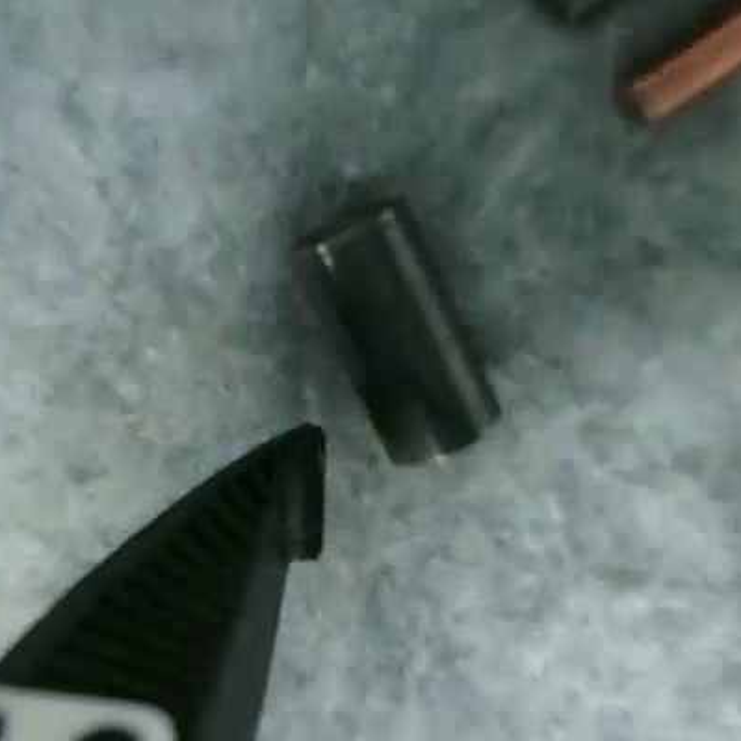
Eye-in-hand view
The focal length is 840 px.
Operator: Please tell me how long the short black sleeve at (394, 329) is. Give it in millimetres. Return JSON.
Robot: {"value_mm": 37}
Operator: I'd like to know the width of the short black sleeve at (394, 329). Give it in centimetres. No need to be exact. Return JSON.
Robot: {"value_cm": 2}
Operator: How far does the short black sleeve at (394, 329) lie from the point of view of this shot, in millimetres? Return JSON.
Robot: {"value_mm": 113}
